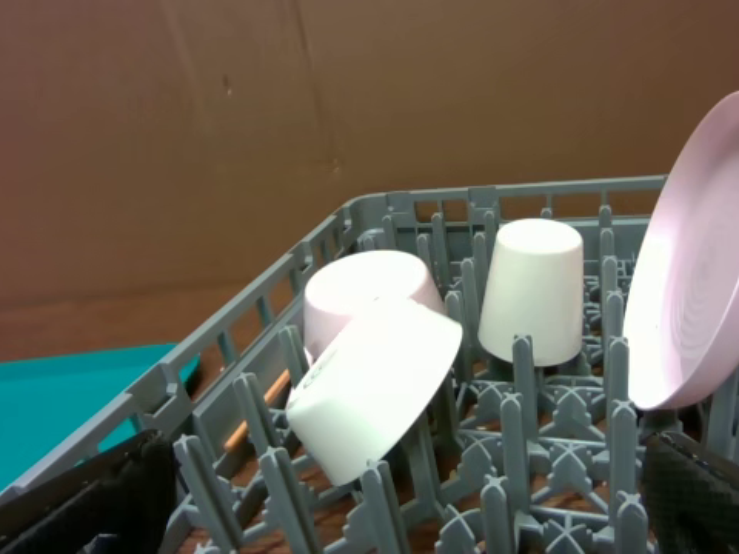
**How far ahead, along the approach direction, is the small cup located at (x=533, y=293) from the gripper fingers (centimetres)?**
21.6

**which way to nudge the arm for the small cup located at (x=533, y=293), left or right**
right

